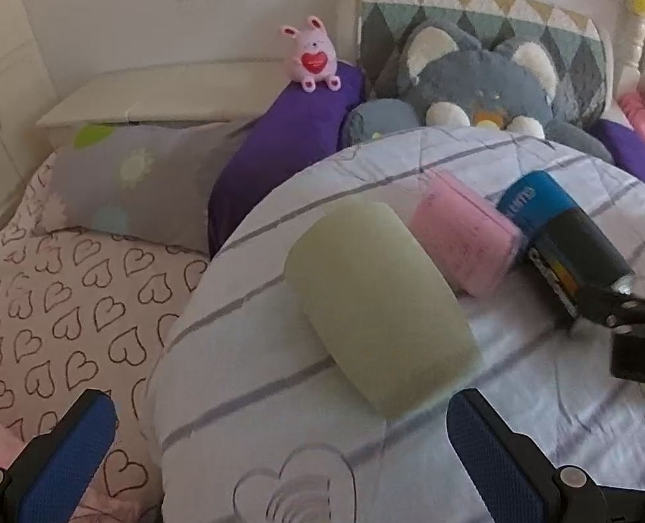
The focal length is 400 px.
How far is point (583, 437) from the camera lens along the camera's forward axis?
0.188 m

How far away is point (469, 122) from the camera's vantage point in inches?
30.79

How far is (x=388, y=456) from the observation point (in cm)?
19.1

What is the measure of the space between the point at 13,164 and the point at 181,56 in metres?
0.897

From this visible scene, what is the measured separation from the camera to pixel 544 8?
0.772 m

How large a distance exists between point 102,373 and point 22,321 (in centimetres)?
31.2

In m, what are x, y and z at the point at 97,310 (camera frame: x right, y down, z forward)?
(-0.494, 0.107, 0.780)

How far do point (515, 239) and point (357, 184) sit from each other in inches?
6.07

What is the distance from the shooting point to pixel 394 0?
830 mm

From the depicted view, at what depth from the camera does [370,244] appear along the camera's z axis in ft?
0.660

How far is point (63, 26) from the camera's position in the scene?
120.0 cm

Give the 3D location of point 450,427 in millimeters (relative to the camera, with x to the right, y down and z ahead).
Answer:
(39, 48, 107)

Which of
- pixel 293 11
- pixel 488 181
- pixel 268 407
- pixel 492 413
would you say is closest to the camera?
pixel 492 413

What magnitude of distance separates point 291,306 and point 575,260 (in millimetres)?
188

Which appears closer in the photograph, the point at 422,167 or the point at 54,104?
the point at 422,167

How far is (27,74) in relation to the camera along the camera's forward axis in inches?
50.07

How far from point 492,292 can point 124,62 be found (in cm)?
160.8

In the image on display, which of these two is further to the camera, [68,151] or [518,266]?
[68,151]

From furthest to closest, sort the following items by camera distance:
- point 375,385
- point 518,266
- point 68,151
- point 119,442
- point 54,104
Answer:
point 54,104 > point 68,151 > point 119,442 > point 518,266 > point 375,385

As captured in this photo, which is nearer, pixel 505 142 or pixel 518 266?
pixel 518 266

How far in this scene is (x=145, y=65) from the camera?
51.89 inches

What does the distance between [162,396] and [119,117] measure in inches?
43.47

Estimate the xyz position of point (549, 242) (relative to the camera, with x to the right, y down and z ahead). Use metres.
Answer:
(0.150, -0.014, 0.234)
